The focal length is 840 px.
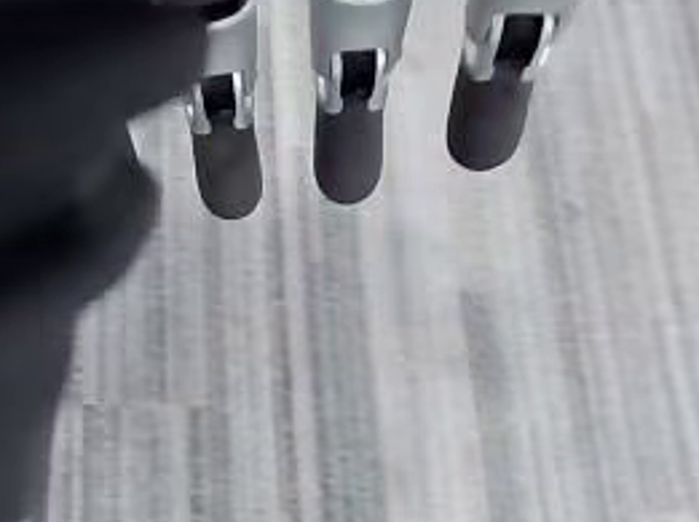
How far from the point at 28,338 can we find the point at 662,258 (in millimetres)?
618

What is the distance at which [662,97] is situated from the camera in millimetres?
690

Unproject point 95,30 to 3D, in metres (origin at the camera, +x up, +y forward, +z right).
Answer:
(0.018, 0.064, -0.020)

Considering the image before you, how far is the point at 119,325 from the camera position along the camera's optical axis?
0.530m

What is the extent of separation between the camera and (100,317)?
1.730ft

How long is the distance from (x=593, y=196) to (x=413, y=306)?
15.7 centimetres

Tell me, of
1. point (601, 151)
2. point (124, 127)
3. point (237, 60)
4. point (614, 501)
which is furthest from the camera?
point (601, 151)

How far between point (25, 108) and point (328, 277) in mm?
519

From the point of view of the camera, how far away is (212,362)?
21.17 inches

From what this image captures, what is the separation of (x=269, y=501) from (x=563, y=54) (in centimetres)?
39.9

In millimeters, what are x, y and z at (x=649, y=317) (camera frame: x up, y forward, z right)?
(-39, 622, 195)

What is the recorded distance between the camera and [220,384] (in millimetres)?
534

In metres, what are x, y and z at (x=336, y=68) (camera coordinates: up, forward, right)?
(0.037, 0.170, -0.003)

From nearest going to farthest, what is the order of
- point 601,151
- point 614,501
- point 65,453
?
point 65,453, point 614,501, point 601,151

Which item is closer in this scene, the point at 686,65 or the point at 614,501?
the point at 614,501

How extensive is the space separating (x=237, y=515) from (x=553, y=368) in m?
0.230

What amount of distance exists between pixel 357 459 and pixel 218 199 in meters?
0.380

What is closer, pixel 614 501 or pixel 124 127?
pixel 124 127

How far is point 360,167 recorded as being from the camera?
20.0cm

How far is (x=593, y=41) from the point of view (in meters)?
0.695

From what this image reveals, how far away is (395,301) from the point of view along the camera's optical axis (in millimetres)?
584

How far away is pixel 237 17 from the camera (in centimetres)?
13.4
